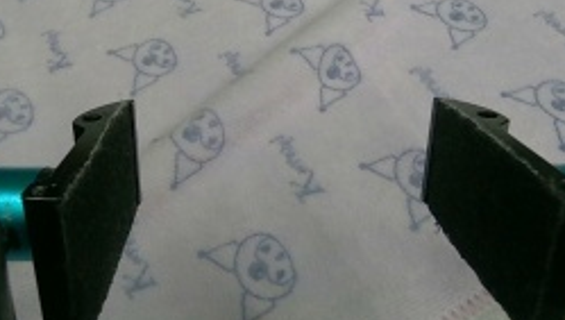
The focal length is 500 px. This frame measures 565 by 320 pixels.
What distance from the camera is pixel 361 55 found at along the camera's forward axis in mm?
197

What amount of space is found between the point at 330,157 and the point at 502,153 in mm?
91

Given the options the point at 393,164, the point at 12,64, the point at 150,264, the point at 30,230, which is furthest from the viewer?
the point at 12,64

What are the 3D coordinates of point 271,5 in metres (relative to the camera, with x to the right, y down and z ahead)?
(-0.005, -0.068, 0.212)

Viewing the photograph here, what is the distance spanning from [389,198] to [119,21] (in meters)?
0.136

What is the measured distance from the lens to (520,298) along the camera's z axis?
8.2 cm

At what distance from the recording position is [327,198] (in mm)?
165

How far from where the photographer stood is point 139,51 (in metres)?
0.199

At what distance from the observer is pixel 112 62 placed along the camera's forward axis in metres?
0.195

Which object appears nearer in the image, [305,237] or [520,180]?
[520,180]

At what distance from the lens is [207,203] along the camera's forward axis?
164mm

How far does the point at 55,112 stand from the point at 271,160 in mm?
86

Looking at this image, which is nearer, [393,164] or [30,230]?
[30,230]

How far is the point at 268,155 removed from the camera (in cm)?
17.3

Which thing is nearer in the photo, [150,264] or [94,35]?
[150,264]

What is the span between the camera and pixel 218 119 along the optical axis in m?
0.180

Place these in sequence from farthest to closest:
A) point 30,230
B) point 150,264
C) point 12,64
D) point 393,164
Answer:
point 12,64
point 393,164
point 150,264
point 30,230

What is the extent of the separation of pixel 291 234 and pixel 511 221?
0.084 meters

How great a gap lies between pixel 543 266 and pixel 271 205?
0.315 ft

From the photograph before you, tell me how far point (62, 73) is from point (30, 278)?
8.7cm

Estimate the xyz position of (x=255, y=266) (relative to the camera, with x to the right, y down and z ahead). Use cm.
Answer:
(-0.9, 3.2, 15.3)

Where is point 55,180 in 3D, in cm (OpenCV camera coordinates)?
(-3.4, 0.3, 7.2)

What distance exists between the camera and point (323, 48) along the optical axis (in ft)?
0.650
